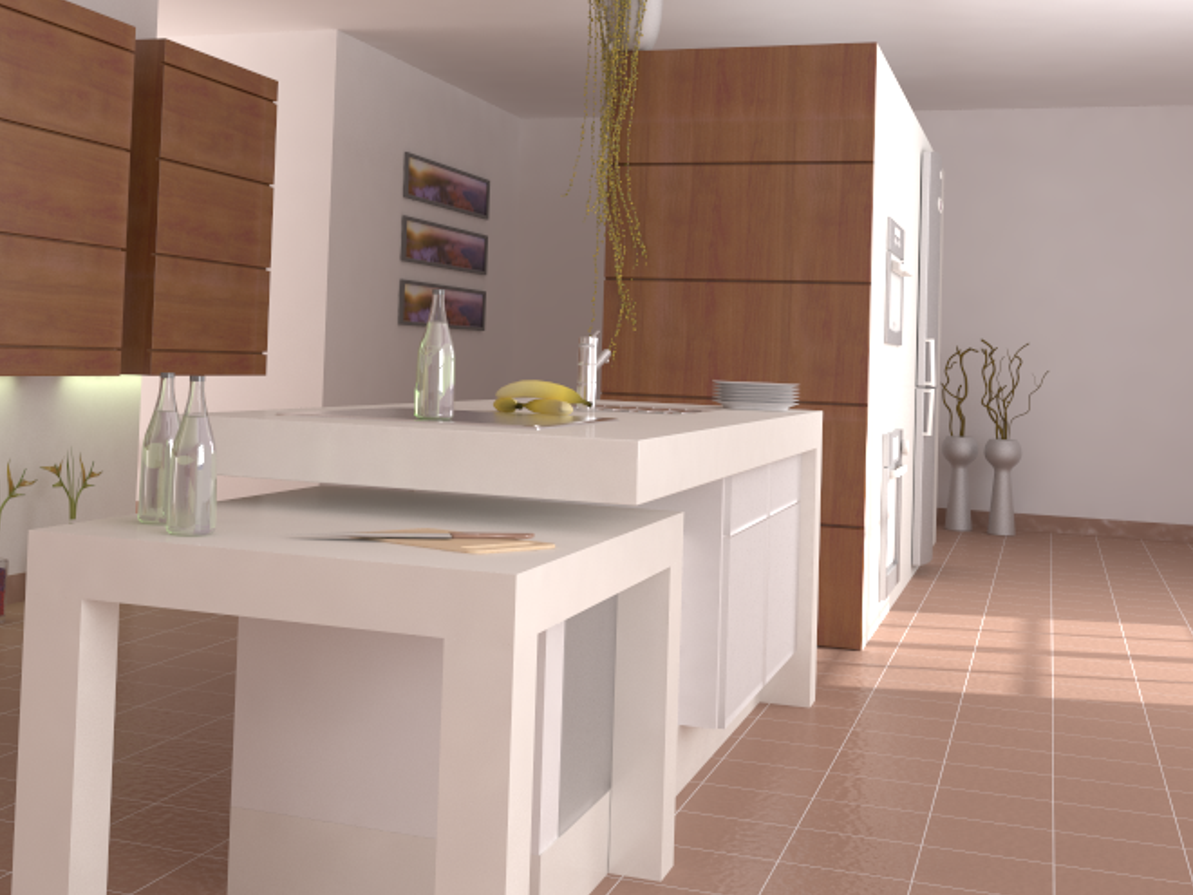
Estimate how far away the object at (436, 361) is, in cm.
285.2
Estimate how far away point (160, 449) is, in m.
2.429
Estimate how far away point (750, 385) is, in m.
4.347
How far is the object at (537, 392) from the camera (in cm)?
339.9
